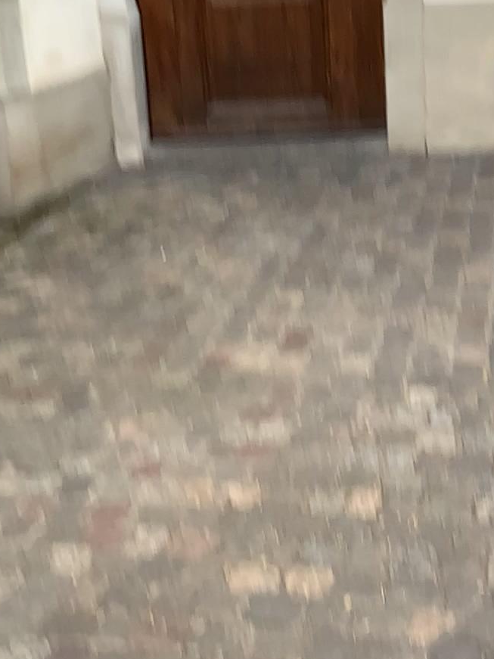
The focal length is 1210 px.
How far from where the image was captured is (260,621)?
2322mm

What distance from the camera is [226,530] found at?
103 inches

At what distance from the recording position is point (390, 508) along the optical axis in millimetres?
2630

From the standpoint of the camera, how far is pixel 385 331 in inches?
138

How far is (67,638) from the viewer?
2.34m

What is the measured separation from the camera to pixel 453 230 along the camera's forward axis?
13.9 ft

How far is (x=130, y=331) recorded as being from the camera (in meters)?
3.69

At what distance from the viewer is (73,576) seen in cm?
252

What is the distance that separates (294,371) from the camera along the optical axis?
332cm
